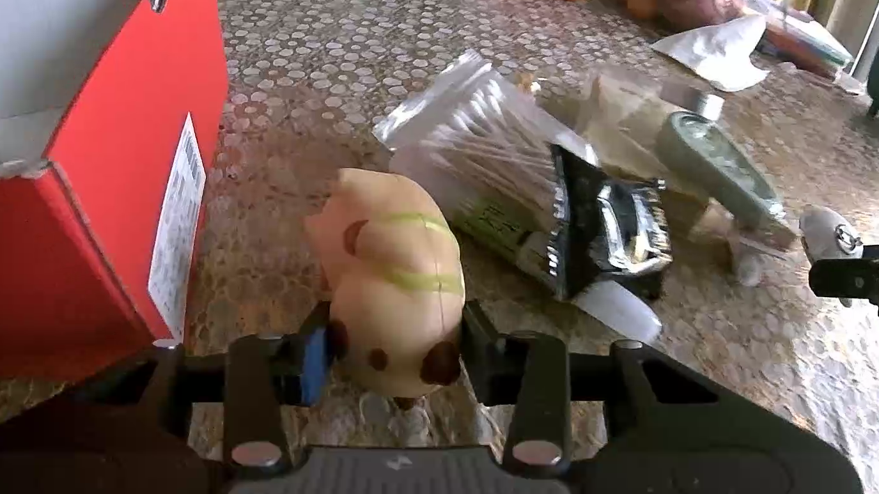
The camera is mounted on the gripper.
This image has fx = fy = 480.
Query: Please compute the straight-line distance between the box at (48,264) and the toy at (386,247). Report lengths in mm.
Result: approx. 92 millimeters
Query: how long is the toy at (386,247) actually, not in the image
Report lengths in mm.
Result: approx. 71 millimeters
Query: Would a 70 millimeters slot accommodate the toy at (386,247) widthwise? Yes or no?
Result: yes
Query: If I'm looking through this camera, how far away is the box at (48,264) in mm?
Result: approx. 96 millimeters
